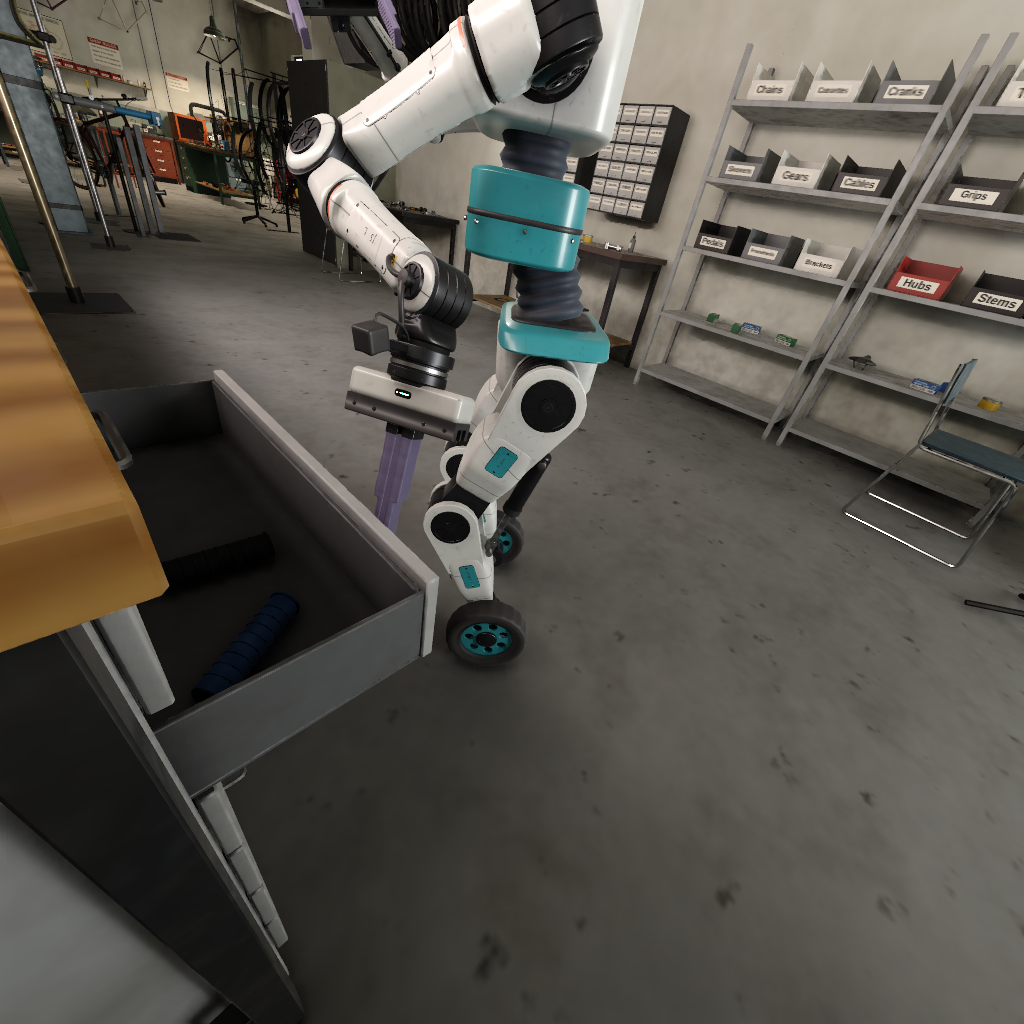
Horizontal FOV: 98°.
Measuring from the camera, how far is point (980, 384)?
2498 mm

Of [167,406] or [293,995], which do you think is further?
[167,406]

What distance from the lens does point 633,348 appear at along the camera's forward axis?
12.526ft

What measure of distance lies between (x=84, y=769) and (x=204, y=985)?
540 mm

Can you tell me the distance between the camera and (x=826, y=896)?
87.5 cm

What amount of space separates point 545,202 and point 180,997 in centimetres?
106.9

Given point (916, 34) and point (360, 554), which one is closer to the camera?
point (360, 554)

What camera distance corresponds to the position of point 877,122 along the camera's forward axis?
7.679 feet

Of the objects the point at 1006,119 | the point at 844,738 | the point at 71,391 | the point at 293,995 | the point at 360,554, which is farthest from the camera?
the point at 1006,119

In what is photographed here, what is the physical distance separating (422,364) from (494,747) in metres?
0.89

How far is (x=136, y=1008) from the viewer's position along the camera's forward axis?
0.41 meters

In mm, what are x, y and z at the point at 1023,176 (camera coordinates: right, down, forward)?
(2362, -1549, 2020)

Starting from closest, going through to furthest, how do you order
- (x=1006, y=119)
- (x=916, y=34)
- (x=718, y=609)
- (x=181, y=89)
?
(x=718, y=609) → (x=1006, y=119) → (x=916, y=34) → (x=181, y=89)

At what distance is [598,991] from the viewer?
0.71m

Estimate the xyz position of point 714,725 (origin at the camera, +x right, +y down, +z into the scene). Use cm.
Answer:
(53.0, 55.9, 114.5)

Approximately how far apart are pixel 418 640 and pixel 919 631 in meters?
1.99

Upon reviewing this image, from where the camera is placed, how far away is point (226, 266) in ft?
14.58

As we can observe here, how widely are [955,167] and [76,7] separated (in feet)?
50.25

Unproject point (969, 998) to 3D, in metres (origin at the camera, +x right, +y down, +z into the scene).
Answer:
(0.822, 0.874, 0.785)

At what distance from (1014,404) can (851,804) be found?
2751 millimetres

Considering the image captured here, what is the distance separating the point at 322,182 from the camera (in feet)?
1.72

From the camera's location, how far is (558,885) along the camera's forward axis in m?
0.82

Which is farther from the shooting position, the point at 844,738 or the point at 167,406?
the point at 844,738
